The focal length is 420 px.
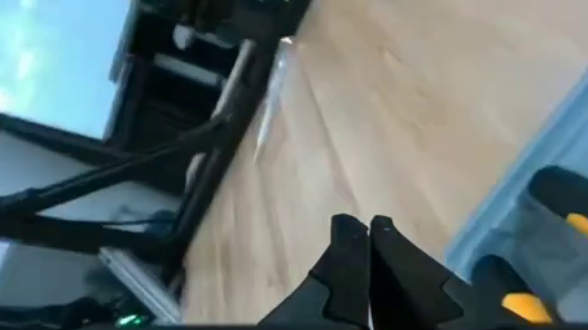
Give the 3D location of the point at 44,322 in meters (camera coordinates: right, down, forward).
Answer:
(-0.372, 0.238, 0.662)

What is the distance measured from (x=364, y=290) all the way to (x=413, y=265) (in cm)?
1.3

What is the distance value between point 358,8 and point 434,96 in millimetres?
123

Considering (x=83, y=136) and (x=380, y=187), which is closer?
(x=380, y=187)

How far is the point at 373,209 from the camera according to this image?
0.706ft

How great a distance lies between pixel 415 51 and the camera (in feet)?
0.70

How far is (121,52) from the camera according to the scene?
7.897ft

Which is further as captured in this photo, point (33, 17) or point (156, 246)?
point (33, 17)

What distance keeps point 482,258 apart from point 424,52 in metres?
0.11

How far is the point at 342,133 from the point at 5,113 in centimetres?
256.8

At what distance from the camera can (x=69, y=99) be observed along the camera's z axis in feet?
7.83

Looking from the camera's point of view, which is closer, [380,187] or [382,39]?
[380,187]

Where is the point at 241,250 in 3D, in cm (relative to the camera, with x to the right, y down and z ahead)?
(-4.7, 7.9, 39.3)

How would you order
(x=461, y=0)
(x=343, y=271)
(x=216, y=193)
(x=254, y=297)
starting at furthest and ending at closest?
(x=216, y=193) → (x=254, y=297) → (x=461, y=0) → (x=343, y=271)

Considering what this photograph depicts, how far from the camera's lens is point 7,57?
7.558 ft

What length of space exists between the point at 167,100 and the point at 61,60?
22.94 inches

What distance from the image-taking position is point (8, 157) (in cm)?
249.3

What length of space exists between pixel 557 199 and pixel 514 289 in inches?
1.14

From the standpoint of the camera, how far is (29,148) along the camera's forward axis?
253.3 centimetres

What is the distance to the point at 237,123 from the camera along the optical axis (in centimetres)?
48.7

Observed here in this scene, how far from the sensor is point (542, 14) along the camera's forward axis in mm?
146

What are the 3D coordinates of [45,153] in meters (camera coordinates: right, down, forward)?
(-1.423, -0.067, 2.558)

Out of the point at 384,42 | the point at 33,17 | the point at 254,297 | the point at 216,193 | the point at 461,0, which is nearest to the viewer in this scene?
the point at 461,0
